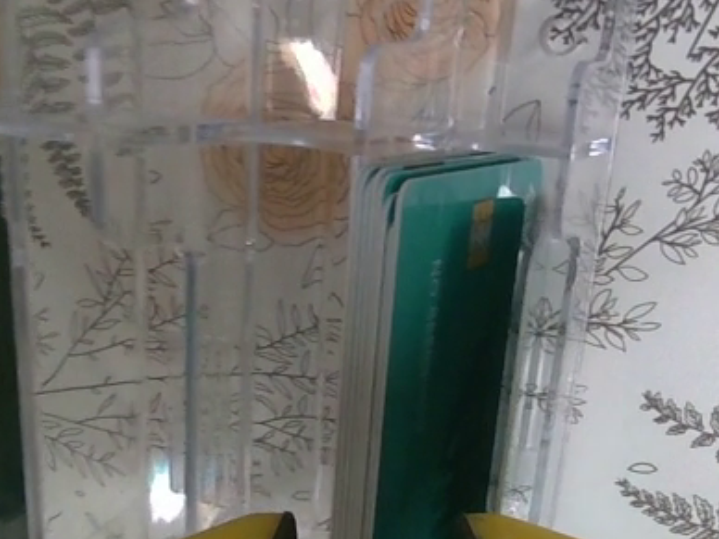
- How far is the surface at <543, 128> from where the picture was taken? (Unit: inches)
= 5.4
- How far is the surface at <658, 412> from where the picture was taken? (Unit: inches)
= 5.6
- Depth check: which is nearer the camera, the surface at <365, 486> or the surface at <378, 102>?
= surface at <365, 486>
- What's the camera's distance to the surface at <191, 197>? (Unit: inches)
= 6.6
